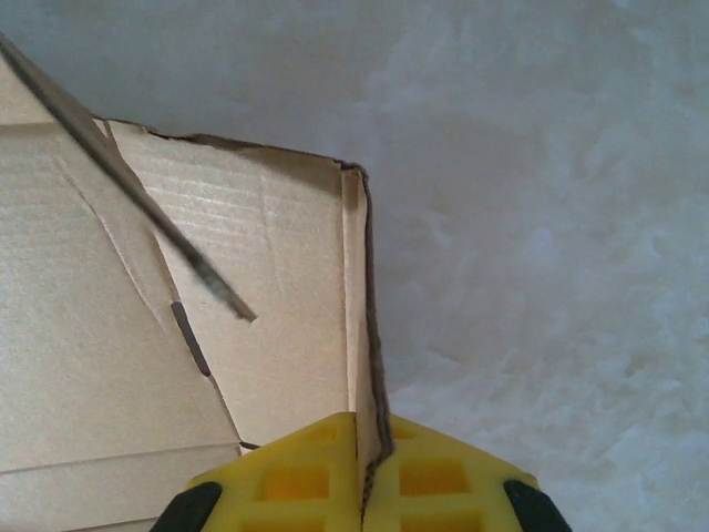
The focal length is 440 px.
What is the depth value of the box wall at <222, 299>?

0.180 meters

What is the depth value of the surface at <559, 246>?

0.205 meters

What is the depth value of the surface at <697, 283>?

0.221 meters

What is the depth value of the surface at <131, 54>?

0.160 meters

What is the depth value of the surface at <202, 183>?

0.167 meters

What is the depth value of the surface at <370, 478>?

0.065 meters

